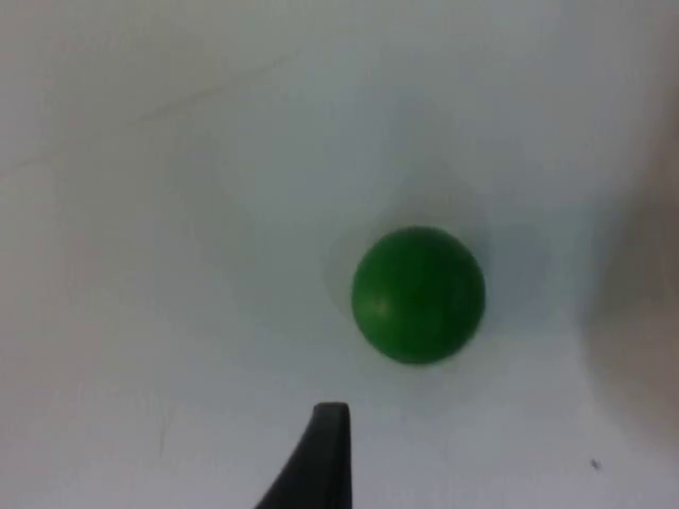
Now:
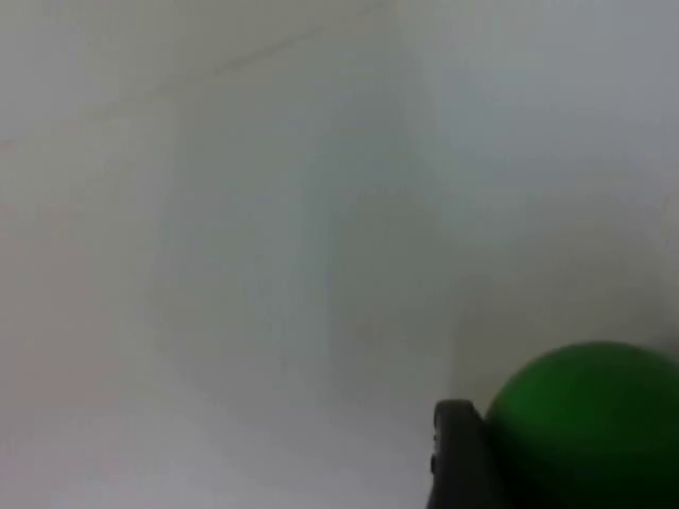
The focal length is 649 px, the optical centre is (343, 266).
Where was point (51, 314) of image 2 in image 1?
[95, 253]
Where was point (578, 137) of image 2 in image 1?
[403, 139]
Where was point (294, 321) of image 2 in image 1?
[244, 251]
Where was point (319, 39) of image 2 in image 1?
[253, 88]
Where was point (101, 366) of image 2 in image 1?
[127, 283]
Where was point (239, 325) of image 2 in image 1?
[211, 254]
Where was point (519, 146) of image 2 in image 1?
[370, 145]
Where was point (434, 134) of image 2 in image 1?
[322, 140]
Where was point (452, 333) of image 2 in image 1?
[338, 253]
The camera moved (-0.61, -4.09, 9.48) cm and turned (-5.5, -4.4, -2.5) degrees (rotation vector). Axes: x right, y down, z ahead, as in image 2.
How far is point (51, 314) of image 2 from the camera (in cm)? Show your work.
Same point in image 1: (95, 253)
Lens distortion: small
Without the rotation = (95, 253) rotated by (5.5, 4.4, 2.5) degrees = (151, 182)
Shift in y = 182 − 314 = -132 px
Pixels from centre = 182 − 266 = -84 px
Depth = (focal length × move down − pixels from centre × move ahead) ÷ shift = (649 × (-4.09) − (-84) × 9.48) ÷ (-132) = (-2654.41 − (-796.32)) ÷ (-132) = -1858.09 ÷ (-132) = 14.1 cm
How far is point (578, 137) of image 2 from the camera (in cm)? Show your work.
Same point in image 1: (403, 139)
Lens distortion: small
Without the rotation = (403, 139) rotated by (5.5, 4.4, 2.5) degrees = (463, 75)
Shift in x = 463 − 578 = -115 px
Pixels from centre = 463 − 343 = 120 px
Depth = (focal length × move right − pixels from centre × move ahead) ÷ shift = (649 × (-0.61) − 120 × 9.48) ÷ (-115) = (-395.89 − 1137.6) ÷ (-115) = -1533.49 ÷ (-115) = 13.3 cm
